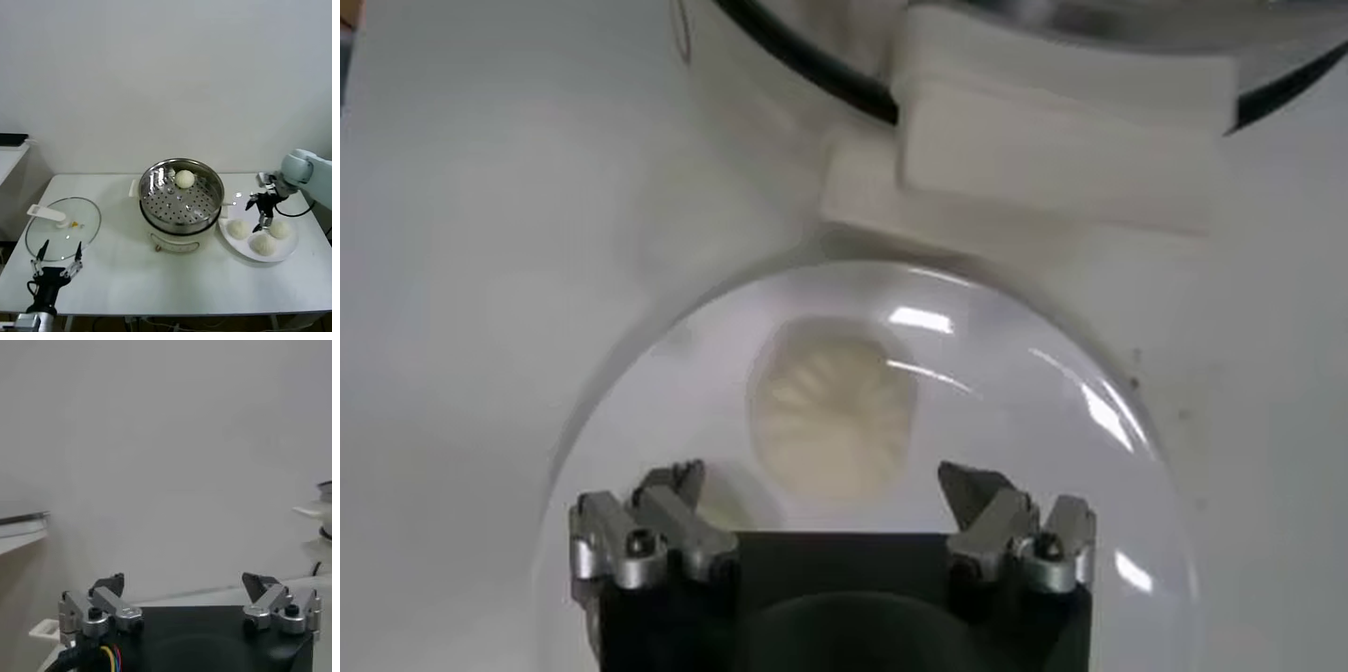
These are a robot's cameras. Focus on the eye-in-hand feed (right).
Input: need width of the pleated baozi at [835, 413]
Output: roughly 85 mm
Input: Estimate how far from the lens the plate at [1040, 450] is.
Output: roughly 322 mm
